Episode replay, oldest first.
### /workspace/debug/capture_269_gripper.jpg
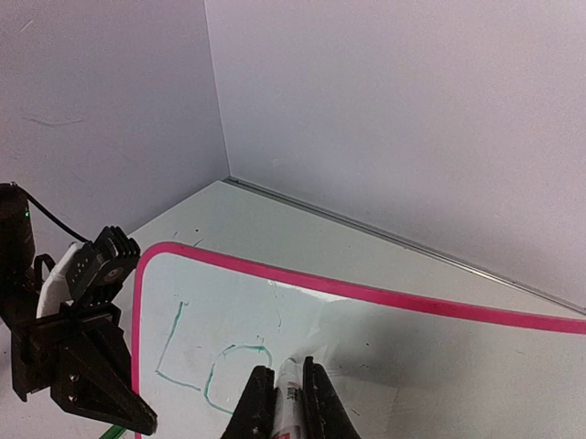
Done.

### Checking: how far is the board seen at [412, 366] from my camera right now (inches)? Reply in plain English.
Along the camera's viewing axis, the board seen at [412, 366] is 4.6 in out.

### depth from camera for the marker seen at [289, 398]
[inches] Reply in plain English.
The z-distance from the camera to the marker seen at [289, 398] is 2.8 in.

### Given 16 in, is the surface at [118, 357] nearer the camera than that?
Yes

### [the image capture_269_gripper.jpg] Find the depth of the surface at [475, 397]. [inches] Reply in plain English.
The surface at [475, 397] sits 4.2 in from the camera.

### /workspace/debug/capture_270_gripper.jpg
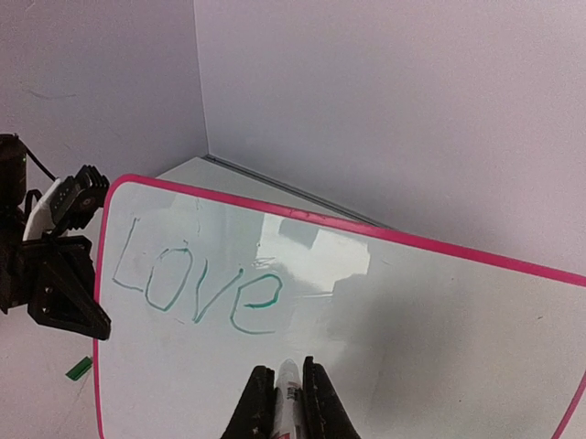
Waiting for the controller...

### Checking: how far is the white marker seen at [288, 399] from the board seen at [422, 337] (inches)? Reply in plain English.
Straight-line distance, the white marker seen at [288, 399] to the board seen at [422, 337]: 4.0 in.

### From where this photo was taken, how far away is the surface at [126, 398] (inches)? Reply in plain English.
The range from the camera to the surface at [126, 398] is 8.2 in.

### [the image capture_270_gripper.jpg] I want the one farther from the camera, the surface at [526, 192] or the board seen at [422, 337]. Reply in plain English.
Of the two, the surface at [526, 192] and the board seen at [422, 337], the farther is the surface at [526, 192].

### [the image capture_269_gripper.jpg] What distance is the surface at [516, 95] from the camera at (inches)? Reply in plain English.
In camera coordinates, the surface at [516, 95] has a depth of 12.5 in.

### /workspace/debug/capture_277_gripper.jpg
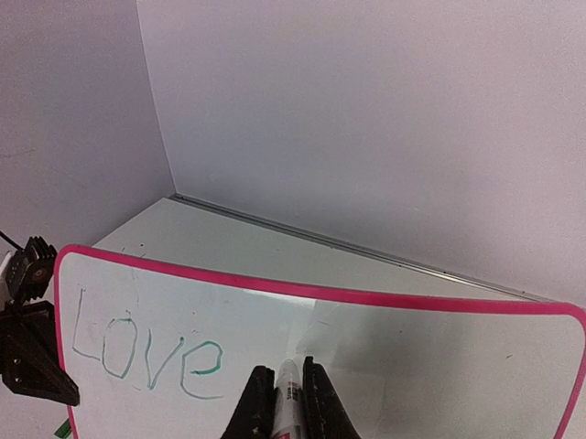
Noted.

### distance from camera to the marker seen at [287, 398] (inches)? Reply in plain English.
In camera coordinates, the marker seen at [287, 398] has a depth of 2.9 in.

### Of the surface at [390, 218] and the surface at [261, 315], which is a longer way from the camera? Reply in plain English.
Between the surface at [390, 218] and the surface at [261, 315], the greater distance from the camera belongs to the surface at [390, 218].

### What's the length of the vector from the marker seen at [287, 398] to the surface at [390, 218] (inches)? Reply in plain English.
In the real scene, the marker seen at [287, 398] and the surface at [390, 218] are separated by 18.9 in, point to point.

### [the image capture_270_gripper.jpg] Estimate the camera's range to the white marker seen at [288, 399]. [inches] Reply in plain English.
Looking through the camera, the white marker seen at [288, 399] is about 2.9 in away.

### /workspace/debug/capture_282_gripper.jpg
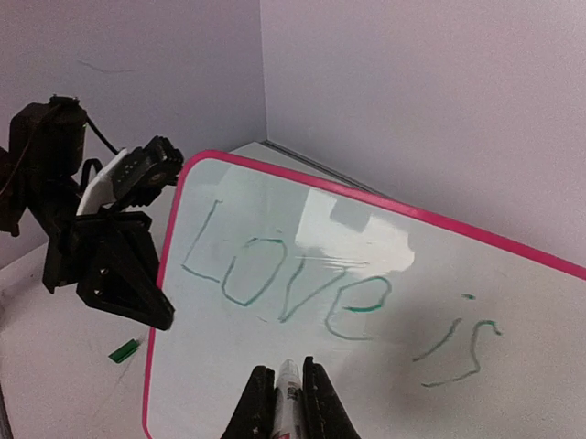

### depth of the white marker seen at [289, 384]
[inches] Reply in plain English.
Looking through the camera, the white marker seen at [289, 384] is about 3.2 in away.

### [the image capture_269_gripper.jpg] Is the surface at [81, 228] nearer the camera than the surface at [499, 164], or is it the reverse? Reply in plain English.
In the comparison between the surface at [81, 228] and the surface at [499, 164], the closer to the camera is the surface at [499, 164].

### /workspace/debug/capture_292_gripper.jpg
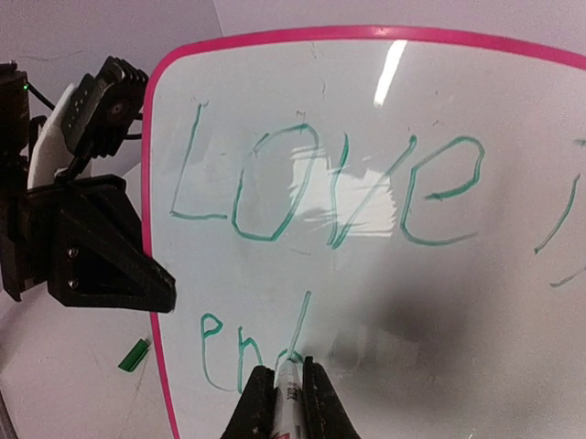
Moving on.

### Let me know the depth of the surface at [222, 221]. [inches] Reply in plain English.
Looking through the camera, the surface at [222, 221] is about 5.3 in away.

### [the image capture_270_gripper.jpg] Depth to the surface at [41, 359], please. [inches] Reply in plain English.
Judging by eye, the surface at [41, 359] is 12.6 in from the camera.

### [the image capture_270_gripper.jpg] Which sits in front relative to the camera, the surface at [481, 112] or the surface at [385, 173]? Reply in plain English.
From the camera's viewpoint, the closer of the surface at [481, 112] and the surface at [385, 173] is the surface at [481, 112].

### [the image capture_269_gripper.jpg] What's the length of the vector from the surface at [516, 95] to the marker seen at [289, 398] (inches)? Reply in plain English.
Going straight from the surface at [516, 95] to the marker seen at [289, 398] covers 17.4 in.

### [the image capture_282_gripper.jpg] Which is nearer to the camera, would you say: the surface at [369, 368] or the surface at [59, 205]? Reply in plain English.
Of the surface at [369, 368] and the surface at [59, 205], the lower depth value goes to the surface at [369, 368].

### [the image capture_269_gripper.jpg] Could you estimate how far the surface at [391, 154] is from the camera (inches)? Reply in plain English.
The distance between the lens and the surface at [391, 154] is 19.4 in.

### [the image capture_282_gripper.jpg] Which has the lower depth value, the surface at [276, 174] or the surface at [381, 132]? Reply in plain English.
Out of the surface at [276, 174] and the surface at [381, 132], closest to the camera is the surface at [276, 174].

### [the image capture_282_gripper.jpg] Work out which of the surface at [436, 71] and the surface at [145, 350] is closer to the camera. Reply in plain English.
In the comparison between the surface at [436, 71] and the surface at [145, 350], the closer to the camera is the surface at [145, 350].

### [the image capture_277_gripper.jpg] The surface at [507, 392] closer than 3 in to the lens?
No

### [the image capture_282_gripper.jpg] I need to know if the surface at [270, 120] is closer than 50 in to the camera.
Yes

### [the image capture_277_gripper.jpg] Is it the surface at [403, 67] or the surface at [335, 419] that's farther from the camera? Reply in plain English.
Comparing the surface at [403, 67] with the surface at [335, 419], the object at greater depth is the surface at [403, 67].

